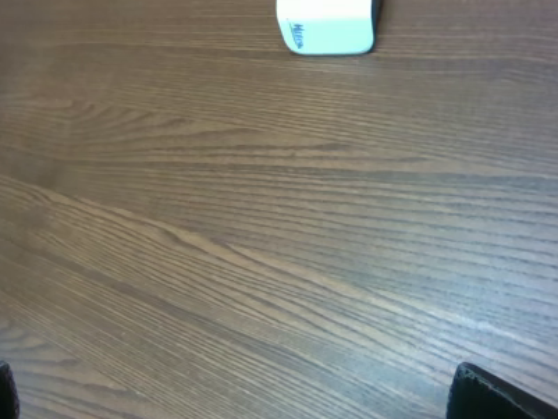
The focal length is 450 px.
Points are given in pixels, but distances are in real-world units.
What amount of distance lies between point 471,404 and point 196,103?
462 mm

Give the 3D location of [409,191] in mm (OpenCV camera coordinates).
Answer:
(109, -15, 396)

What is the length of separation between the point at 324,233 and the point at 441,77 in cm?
17.4

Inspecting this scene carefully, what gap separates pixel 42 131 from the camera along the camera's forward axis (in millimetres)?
577

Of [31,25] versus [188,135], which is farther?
[31,25]

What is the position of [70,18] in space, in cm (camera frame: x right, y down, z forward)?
(-30.6, -28.0, 63.6)

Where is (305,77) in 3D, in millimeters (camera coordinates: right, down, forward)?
(26, -134, 468)

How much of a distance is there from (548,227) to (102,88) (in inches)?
19.87

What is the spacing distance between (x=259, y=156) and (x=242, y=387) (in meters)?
0.219

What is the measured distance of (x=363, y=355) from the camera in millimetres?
364

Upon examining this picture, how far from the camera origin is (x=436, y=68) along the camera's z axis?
0.427 metres

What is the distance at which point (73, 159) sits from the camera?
0.540 meters

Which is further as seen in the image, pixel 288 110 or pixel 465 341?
pixel 288 110

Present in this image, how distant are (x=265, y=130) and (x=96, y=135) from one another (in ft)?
0.736

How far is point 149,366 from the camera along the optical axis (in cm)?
41.7

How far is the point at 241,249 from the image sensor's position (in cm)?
42.7

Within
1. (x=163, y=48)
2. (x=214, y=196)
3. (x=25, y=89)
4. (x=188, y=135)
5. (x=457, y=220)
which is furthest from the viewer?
(x=25, y=89)

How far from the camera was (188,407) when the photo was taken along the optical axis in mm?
393

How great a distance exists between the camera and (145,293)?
0.446 meters

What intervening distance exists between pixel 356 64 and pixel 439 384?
29.5 cm

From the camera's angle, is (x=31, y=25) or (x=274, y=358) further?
(x=31, y=25)

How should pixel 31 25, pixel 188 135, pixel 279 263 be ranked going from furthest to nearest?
pixel 31 25
pixel 188 135
pixel 279 263

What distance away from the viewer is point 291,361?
37.9 cm
